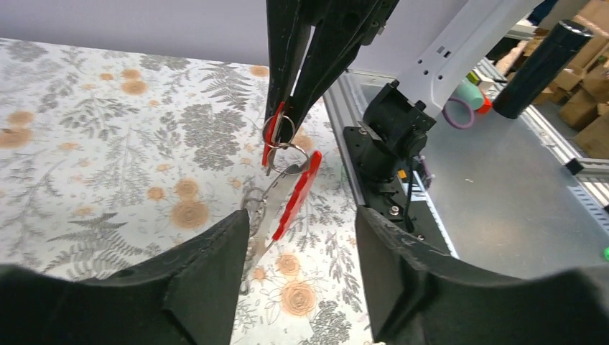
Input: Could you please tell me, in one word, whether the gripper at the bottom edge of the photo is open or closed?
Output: Open
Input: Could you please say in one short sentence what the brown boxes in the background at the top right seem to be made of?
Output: They seem to be made of cardboard.
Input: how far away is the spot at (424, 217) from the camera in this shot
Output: I'd say 0.473 m.
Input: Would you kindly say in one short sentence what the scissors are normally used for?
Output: They are normally used for cutting things such as paper or fabric.
